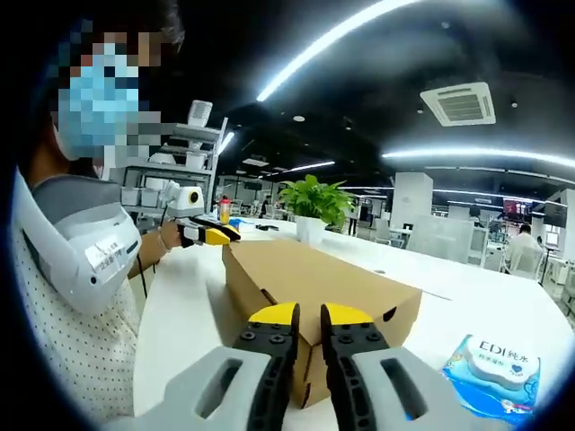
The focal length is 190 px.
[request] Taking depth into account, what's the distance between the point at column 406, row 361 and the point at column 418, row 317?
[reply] 0.3 meters
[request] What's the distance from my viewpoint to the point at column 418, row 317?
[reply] 0.3 meters
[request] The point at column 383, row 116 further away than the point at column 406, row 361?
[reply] yes
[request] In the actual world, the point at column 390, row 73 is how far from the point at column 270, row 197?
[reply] 4.6 meters
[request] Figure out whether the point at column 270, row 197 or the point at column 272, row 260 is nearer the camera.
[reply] the point at column 272, row 260
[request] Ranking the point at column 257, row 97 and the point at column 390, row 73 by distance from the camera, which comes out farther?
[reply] the point at column 257, row 97
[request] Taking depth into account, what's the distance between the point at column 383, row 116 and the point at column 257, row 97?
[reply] 2.1 meters
